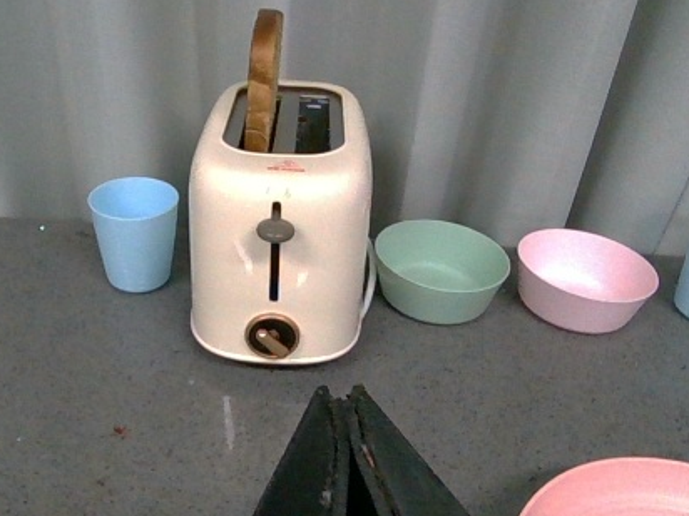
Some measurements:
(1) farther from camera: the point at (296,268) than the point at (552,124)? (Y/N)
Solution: N.
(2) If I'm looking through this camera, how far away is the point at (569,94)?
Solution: 0.629 m, roughly.
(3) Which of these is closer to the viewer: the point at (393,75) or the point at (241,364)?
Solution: The point at (241,364), by the look of it.
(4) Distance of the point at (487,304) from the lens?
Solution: About 0.601 m.
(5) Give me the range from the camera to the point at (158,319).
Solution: Roughly 0.563 m.
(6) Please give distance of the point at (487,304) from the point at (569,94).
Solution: Roughly 0.206 m.
